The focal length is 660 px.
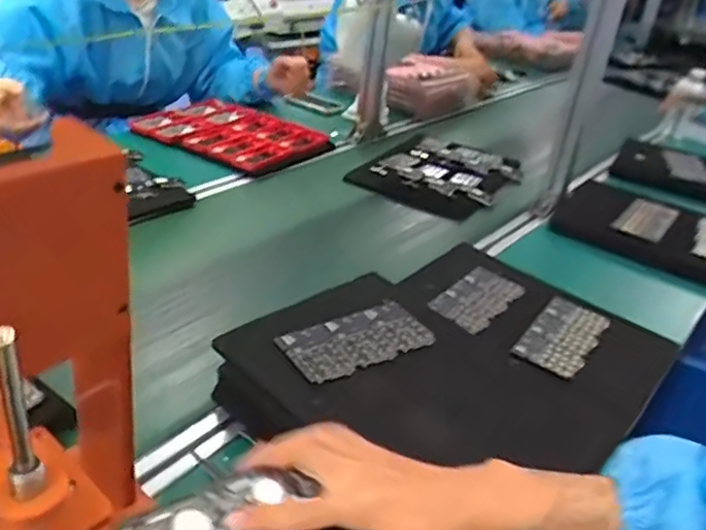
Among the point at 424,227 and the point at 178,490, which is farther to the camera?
the point at 424,227

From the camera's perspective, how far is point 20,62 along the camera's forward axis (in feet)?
3.772

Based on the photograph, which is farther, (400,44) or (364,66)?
(400,44)

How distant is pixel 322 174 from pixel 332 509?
31.64 inches

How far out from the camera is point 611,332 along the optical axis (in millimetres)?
877

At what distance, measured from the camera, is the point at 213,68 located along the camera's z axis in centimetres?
133.1

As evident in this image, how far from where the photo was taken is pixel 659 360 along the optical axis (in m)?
0.956

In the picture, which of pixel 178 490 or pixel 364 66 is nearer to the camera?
pixel 178 490

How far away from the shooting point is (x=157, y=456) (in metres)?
0.659

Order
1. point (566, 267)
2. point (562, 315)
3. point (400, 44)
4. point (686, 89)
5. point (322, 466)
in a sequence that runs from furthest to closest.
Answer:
point (686, 89), point (400, 44), point (566, 267), point (562, 315), point (322, 466)

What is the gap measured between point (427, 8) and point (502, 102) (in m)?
0.649

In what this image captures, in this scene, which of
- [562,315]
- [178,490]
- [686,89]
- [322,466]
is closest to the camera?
[322,466]

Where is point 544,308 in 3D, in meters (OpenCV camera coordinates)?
(0.255, 0.058, 0.873)

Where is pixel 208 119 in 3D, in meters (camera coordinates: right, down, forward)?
(-0.278, -0.281, 1.267)

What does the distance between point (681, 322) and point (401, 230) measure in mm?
590

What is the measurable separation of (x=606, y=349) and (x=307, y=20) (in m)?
1.368

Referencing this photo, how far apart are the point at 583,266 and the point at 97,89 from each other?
95.4 centimetres

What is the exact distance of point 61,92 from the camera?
1.246 meters

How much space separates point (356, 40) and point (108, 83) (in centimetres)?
48.9

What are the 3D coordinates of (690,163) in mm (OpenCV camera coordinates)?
(774, -233, 1509)

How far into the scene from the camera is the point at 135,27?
4.008ft

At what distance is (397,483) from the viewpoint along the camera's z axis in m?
0.414

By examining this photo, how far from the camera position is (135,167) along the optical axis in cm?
109.2
